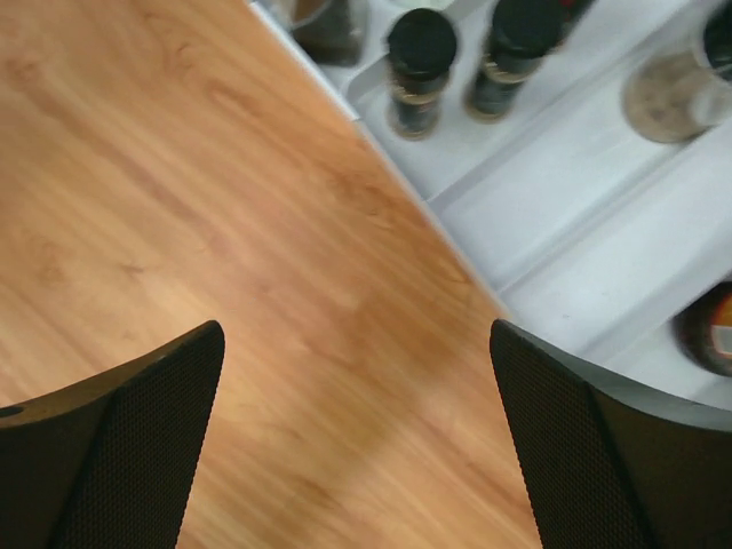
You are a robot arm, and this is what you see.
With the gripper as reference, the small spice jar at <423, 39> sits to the right.
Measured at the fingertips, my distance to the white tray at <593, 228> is 0.258 meters.
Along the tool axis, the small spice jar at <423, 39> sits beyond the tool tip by 0.170 meters.
